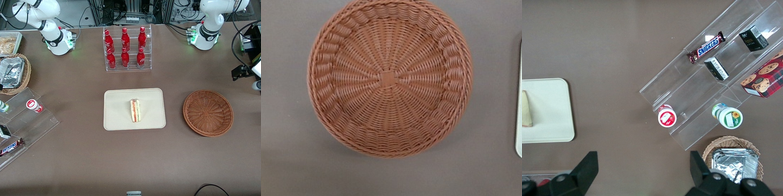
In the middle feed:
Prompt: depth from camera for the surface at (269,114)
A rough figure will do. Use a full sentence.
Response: From the viewpoint of this photo, the surface at (269,114) is 57 centimetres away.

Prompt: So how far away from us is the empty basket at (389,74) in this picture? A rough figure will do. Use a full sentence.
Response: In camera coordinates, the empty basket at (389,74) has a depth of 54 centimetres.

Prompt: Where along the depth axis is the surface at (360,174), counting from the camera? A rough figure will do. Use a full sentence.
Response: The estimated depth of the surface at (360,174) from the camera is 59 centimetres.

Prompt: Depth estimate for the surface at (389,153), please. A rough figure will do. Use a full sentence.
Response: Relative to the camera, the surface at (389,153) sits at a depth of 53 centimetres.

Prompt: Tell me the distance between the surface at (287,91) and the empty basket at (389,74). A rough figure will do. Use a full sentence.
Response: The straight-line distance between the surface at (287,91) and the empty basket at (389,74) is 21 centimetres.

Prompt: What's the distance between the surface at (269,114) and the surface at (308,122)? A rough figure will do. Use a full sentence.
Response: The direct distance between the surface at (269,114) and the surface at (308,122) works out to 8 centimetres.

